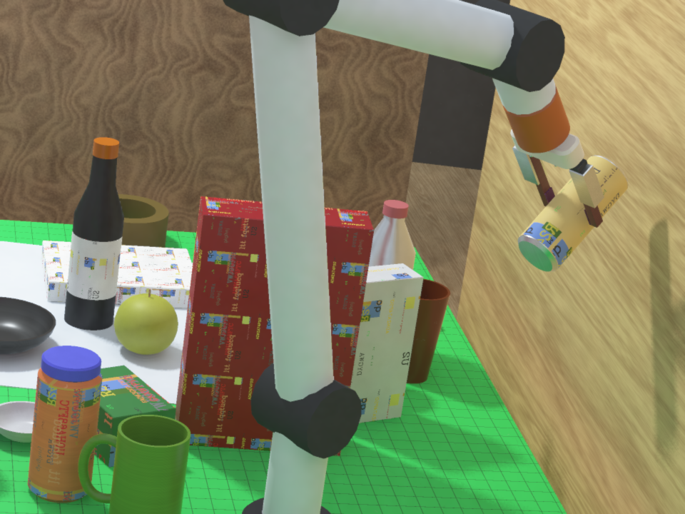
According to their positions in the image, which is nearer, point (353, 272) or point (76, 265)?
point (353, 272)

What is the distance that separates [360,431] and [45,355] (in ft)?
1.435

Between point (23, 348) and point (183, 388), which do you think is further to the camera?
point (23, 348)

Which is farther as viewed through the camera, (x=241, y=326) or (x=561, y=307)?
(x=561, y=307)

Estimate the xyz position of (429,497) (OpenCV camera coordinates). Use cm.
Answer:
(9.3, 25.7, 217.3)

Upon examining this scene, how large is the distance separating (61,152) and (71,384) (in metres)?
0.940

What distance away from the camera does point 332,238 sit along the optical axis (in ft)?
7.027

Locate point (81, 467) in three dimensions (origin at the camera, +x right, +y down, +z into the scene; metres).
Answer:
(-0.257, 0.207, 2.007)

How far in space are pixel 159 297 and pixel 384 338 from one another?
0.958 feet

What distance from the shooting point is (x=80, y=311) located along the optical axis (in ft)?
8.052

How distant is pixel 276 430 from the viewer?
1.967 metres

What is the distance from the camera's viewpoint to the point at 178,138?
2.915 meters

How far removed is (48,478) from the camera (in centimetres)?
203.6

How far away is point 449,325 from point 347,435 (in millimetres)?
684

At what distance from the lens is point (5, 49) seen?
282.2 cm

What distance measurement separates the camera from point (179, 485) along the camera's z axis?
6.522 ft

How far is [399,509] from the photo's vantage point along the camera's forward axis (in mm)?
2139
